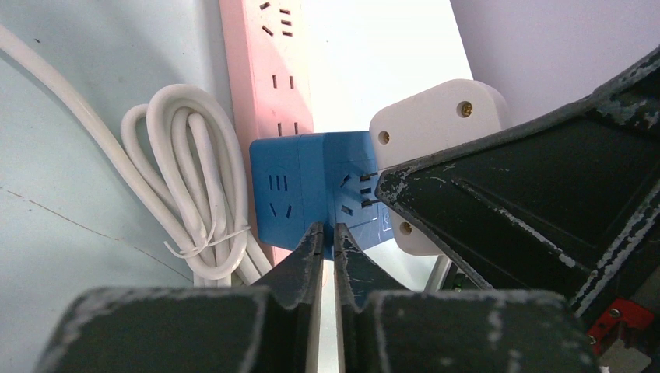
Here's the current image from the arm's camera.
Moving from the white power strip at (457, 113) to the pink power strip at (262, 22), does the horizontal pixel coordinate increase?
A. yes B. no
B
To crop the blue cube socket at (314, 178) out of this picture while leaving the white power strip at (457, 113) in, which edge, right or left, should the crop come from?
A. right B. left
B
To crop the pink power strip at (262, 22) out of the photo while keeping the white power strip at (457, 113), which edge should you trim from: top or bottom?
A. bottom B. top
B
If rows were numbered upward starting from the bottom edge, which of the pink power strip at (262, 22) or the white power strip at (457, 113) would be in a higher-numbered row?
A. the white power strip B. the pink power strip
B
